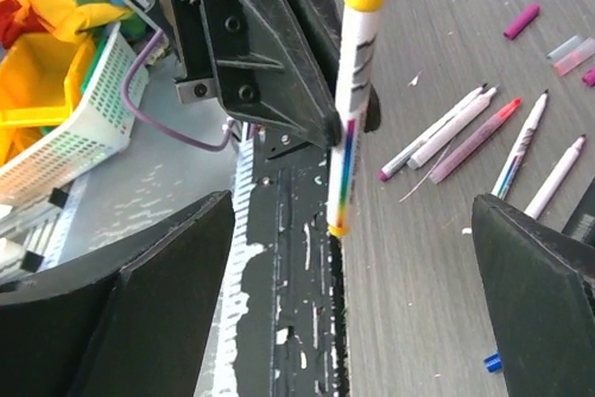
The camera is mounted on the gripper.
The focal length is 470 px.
- How far is the white marker located at (x=571, y=155) from where the fingertips are (inches)?
= 10.3
